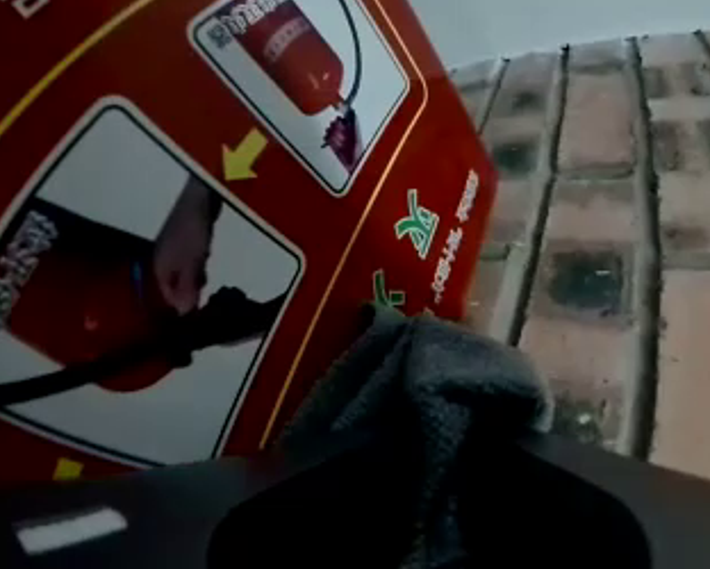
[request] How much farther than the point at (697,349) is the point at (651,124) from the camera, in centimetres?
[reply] approx. 5.3 centimetres
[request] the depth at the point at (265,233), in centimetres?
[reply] approx. 8.7 centimetres
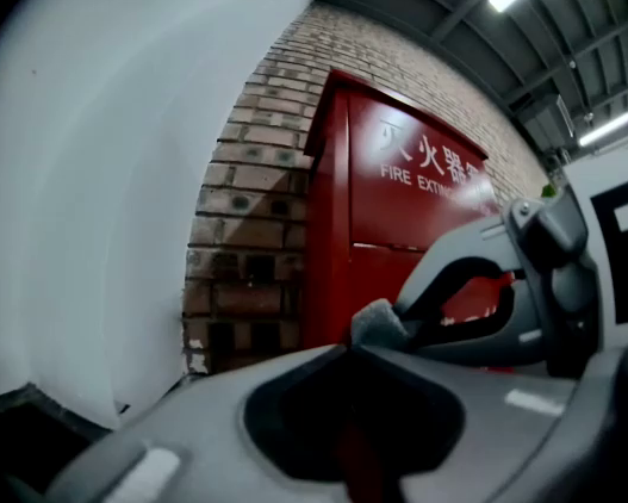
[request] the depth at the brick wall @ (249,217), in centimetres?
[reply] approx. 33.5 centimetres
